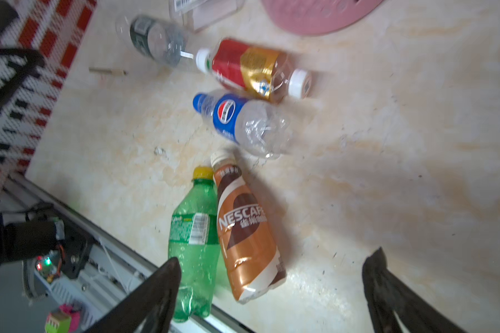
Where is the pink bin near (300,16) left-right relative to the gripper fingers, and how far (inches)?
1.7 inches to the right

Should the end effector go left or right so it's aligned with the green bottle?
left

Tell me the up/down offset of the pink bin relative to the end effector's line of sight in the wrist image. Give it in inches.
5.7 inches up

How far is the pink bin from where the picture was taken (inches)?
about 10.5 inches

